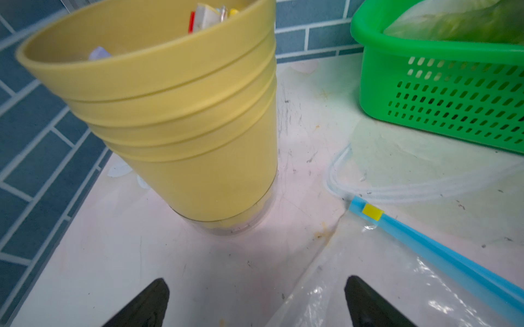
For the green basket at (448, 89) to line up with the gripper, a person would need to move it in this view to the left.
To line up with the gripper, the blue strip at (464, 274) must be moved to the left in this image.
The answer for where the blue strip at (464, 274) is vertically in the image relative to the green basket at (448, 89) is down.
